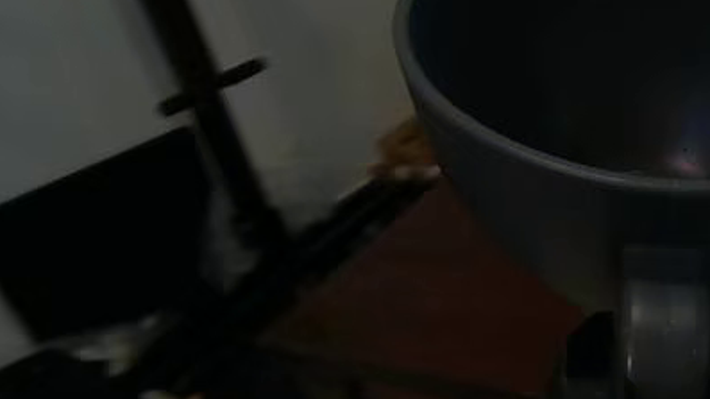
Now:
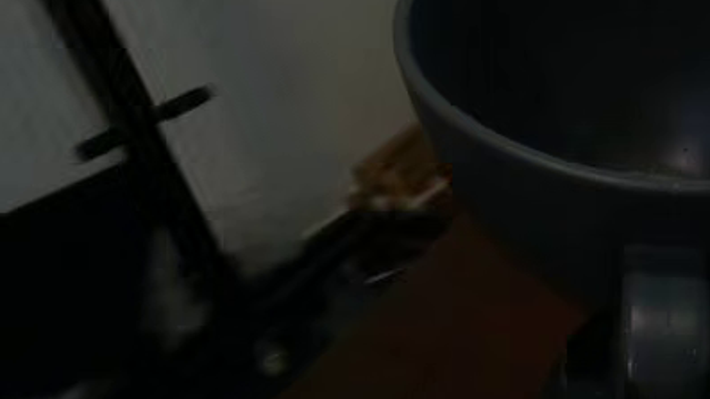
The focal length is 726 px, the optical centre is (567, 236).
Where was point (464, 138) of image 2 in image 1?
on the gripper
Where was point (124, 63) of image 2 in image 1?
[196, 36]
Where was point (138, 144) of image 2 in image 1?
[202, 107]
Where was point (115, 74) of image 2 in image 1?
[189, 45]
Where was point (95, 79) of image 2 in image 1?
[172, 49]
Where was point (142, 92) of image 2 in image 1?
[207, 61]
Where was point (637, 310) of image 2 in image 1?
on the gripper
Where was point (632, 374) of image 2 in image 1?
on the gripper
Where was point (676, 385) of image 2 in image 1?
on the gripper
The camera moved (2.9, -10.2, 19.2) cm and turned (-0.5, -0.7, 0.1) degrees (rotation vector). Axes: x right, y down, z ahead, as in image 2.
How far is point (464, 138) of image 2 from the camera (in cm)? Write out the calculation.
In image 1: it moves with the camera, so can't triangulate
Depth ≈ 9.8 cm
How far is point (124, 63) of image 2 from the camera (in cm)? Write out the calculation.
In image 1: (196, 36)
Lens distortion: small
Corrected for the turn = (196, 36) rotated by (0.5, 0.7, -0.1) degrees = (206, 31)
Disparity in x = 206 - 124 = 82 px
Pixels from centre = 206 - 567 = -361 px
Depth = (focal length * move right - pixels from centre * move ahead) / disparity = (726 * 2.9 - (-361) * 19.2) / 82 = (2105.4 - (-6931.2)) / 82 = 9036.6 / 82 = 110.2 cm
